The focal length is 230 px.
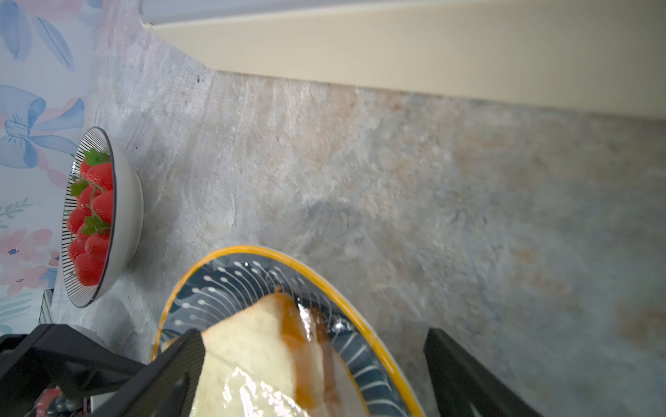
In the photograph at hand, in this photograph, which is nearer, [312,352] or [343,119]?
[312,352]

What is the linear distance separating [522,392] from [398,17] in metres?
0.136

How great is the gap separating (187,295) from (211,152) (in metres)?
0.116

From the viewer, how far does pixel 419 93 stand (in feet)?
0.392

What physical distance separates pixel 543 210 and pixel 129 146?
0.423 m

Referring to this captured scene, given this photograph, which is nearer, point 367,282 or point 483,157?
point 483,157

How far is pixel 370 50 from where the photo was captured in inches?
3.79

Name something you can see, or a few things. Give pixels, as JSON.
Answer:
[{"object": "plate", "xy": [252, 278]}]

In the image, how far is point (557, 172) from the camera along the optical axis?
9.0cm

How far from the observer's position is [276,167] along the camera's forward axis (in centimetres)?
16.9

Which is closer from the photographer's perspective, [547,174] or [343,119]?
[547,174]

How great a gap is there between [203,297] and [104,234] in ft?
0.603

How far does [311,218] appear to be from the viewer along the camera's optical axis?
0.491ft

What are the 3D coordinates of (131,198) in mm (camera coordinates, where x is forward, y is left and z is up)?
(252, 201, 10)

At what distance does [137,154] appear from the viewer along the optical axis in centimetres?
30.4

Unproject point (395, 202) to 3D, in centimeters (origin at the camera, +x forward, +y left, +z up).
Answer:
(12.2, -4.0, 0.3)

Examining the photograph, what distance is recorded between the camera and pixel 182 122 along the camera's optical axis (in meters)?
0.248

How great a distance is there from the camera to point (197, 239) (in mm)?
217
